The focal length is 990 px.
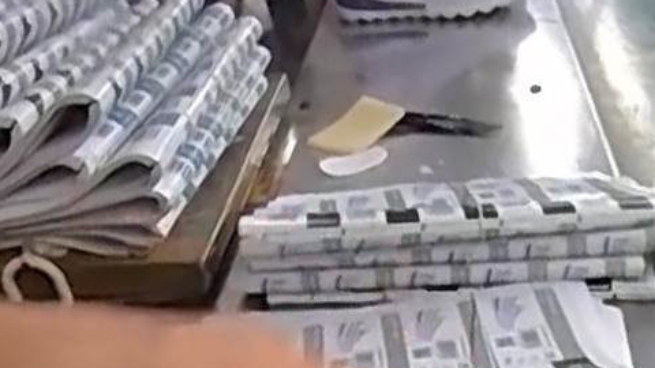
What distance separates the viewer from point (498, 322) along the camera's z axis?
0.53 m

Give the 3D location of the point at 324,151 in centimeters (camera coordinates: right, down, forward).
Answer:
(-0.2, -2.5, 77.8)

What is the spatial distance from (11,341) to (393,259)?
31.9cm

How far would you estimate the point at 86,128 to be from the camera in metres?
0.56

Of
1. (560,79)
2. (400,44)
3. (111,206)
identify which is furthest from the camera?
(400,44)

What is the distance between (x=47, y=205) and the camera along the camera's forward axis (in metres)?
0.59

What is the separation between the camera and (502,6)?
1.08 meters

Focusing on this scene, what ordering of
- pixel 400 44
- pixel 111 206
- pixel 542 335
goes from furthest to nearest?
pixel 400 44, pixel 111 206, pixel 542 335

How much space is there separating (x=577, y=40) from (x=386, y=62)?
0.676 feet

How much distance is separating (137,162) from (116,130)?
1.88 inches

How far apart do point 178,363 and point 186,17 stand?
496 mm

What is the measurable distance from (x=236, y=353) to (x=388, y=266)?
298mm

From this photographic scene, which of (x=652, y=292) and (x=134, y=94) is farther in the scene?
(x=134, y=94)

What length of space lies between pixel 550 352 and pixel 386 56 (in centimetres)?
63.8

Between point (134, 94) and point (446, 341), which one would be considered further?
point (134, 94)

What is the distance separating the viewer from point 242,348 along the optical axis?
27.8 cm

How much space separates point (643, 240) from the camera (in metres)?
0.55

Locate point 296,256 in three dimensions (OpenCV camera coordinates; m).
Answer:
(-0.017, 0.042, 0.567)

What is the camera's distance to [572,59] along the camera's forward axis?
3.174 ft

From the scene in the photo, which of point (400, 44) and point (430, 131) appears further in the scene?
point (400, 44)

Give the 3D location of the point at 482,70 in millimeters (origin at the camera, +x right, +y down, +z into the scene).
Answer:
(158, -116, 1008)

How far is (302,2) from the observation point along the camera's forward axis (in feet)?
7.56

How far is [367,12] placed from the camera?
43.17 inches
